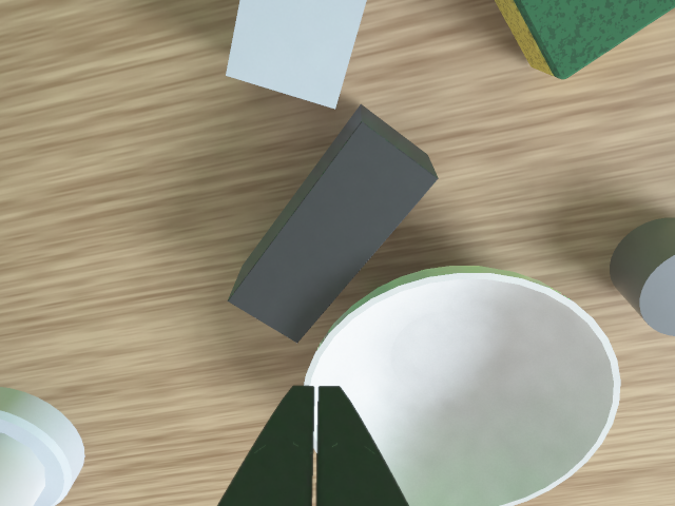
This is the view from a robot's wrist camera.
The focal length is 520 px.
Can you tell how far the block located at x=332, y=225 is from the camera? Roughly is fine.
Around 219 mm.
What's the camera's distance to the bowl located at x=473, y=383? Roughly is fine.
Roughly 293 mm.
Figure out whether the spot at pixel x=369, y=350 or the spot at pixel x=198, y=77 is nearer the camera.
Pretty sure it's the spot at pixel x=198, y=77.
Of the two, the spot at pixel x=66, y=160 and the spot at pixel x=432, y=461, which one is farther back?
Looks like the spot at pixel x=432, y=461.
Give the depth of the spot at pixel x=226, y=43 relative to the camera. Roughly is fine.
Roughly 222 mm from the viewpoint.
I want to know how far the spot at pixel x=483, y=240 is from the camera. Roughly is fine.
The camera is 259 mm from the spot at pixel x=483, y=240.
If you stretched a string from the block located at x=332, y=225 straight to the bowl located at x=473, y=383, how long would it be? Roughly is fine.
approx 136 mm
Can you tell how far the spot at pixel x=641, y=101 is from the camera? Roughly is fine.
227 mm.
